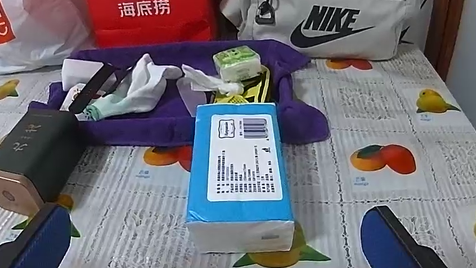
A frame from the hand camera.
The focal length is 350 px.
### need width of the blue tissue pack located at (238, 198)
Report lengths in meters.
0.085 meters

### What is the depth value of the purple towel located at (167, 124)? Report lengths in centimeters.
40.7 centimeters

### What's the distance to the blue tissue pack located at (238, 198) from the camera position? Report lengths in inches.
11.2 inches

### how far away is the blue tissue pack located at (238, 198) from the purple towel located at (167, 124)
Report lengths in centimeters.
15.6 centimeters

